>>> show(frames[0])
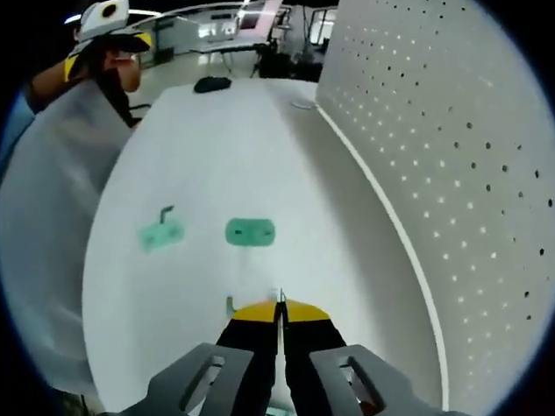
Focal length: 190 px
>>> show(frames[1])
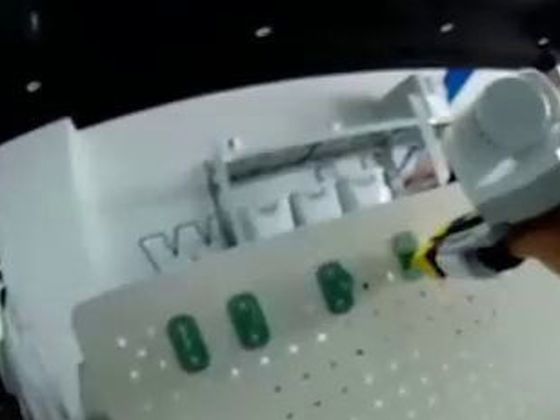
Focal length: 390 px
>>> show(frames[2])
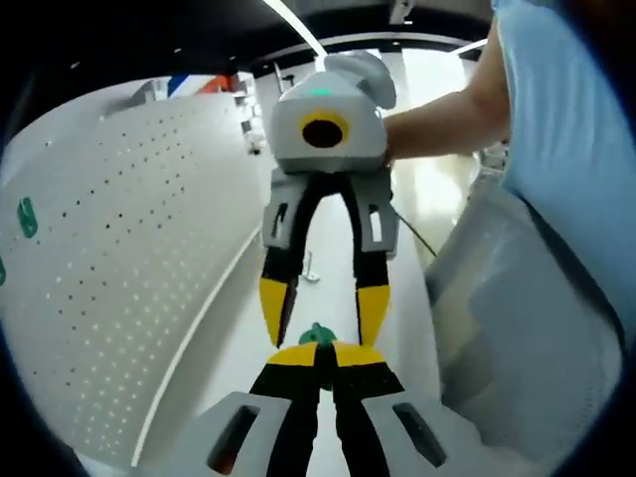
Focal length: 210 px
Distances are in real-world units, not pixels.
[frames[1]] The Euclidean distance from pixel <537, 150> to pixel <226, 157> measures 2197 mm.
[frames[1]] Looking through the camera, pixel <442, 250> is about 255 mm away.
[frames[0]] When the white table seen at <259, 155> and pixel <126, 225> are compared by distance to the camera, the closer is pixel <126, 225>.
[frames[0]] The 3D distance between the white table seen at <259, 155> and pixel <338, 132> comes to 159 mm.
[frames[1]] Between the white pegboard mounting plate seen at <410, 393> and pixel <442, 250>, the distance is 148 mm.
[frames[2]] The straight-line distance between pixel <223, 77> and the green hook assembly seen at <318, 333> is 5247 mm.
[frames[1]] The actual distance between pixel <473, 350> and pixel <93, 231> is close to 2674 mm.
